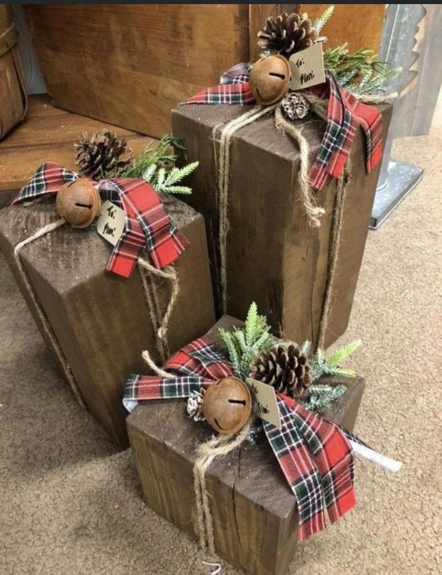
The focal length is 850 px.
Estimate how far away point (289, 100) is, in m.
0.82
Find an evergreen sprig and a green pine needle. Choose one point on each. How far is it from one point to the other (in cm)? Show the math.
Evergreen sprig: at (247, 341), depth ≈ 81.2 cm
Green pine needle: at (359, 69), depth ≈ 87.7 cm
Offset across the image ≈ 29.9 cm
Depth offset = 87.7 − 81.2 = 6.5 cm
Total distance = √(offset across the image² + depth offset²) = √(29.9² + 6.5²) = 30.6 cm
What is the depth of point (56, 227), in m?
0.82
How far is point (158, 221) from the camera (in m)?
0.80
